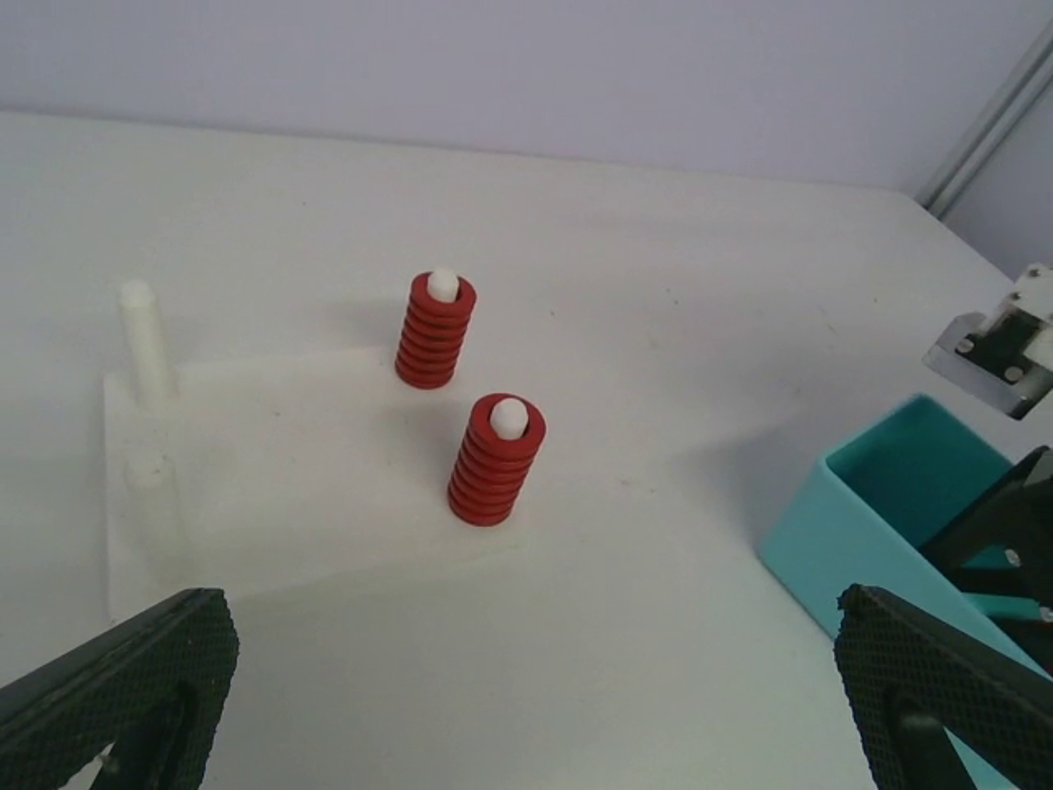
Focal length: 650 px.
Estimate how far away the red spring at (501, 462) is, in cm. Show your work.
Actual size ≈ 2.7 cm
Edge pixels: (460, 449), (527, 471)
Size in the image = √((527 - 460)² + (471 - 449)²) = 71 px
Distance = focal length · actual size / size in the image = 650 · 2.7 / 71 = 24.7 cm
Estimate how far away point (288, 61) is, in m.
0.432
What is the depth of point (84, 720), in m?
0.068
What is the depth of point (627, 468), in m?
0.334
